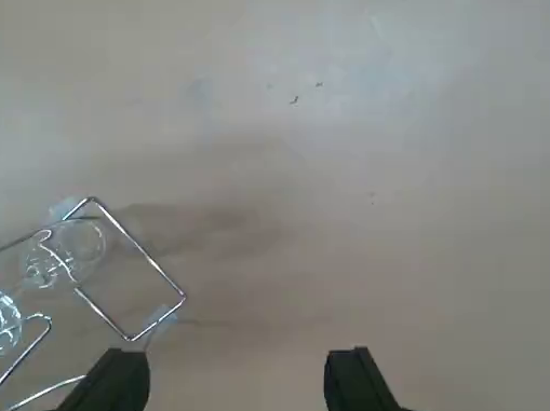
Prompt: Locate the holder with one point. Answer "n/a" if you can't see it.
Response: 135,244

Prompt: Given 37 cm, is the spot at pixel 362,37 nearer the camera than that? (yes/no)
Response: no

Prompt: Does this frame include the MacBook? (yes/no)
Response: no

